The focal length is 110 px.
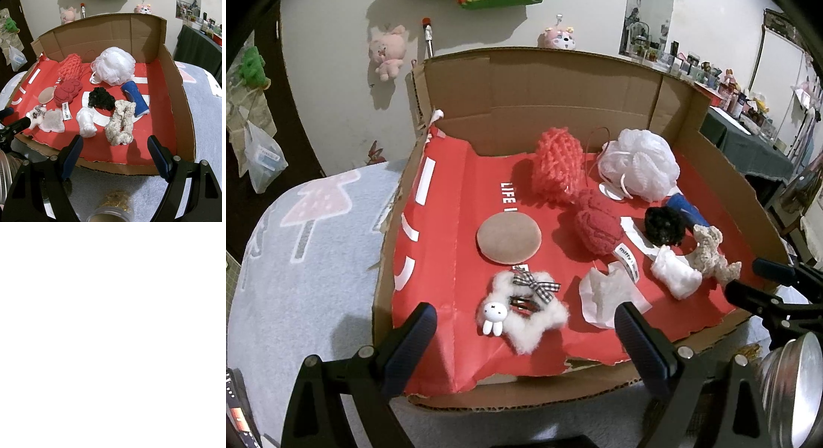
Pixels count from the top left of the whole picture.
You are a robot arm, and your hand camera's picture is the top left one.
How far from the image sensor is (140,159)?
0.138m

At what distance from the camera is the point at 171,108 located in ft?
0.476

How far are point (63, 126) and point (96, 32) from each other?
228 millimetres

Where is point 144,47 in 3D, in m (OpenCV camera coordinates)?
(0.083, -0.158, 0.218)

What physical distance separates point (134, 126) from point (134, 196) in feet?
0.372

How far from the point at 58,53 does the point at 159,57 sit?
295mm

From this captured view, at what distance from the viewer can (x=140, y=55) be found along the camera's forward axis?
0.239 meters

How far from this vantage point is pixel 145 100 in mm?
195

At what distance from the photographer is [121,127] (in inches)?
6.06

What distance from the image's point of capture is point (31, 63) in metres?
1.015

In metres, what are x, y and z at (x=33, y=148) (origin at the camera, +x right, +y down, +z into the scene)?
(-0.121, 0.059, 0.125)

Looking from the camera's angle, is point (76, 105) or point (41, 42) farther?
point (41, 42)

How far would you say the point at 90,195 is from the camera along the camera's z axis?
0.119 metres

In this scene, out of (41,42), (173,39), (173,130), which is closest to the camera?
(173,130)

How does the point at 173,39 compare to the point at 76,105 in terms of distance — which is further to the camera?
the point at 173,39

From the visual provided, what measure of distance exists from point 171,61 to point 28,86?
351mm

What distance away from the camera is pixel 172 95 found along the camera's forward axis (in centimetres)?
14.4

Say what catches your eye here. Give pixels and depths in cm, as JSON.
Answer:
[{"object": "cardboard tray", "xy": [175, 95], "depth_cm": 13.4}]
